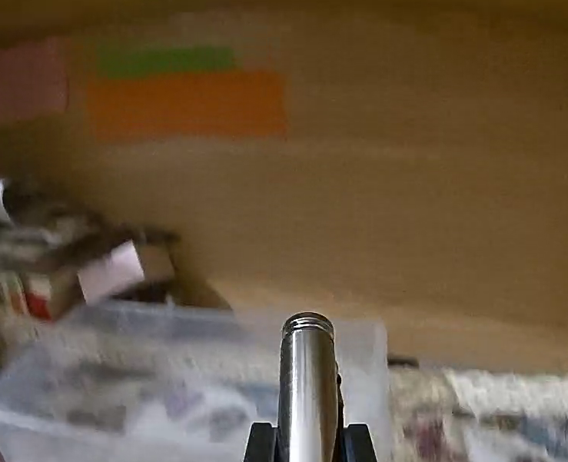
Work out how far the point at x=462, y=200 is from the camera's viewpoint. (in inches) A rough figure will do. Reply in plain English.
Measured from the camera, the point at x=462, y=200 is 16 in away.

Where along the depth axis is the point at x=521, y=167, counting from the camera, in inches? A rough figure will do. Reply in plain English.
The point at x=521, y=167 sits 15 in from the camera.

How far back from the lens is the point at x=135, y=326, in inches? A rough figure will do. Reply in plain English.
Measured from the camera, the point at x=135, y=326 is 15 in away.

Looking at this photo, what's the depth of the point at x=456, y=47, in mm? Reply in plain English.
In this image, the depth of the point at x=456, y=47 is roughly 370 mm.

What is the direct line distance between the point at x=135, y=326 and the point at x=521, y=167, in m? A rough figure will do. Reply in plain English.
The distance of the point at x=135, y=326 from the point at x=521, y=167 is about 0.37 m.

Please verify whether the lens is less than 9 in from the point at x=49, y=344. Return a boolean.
false

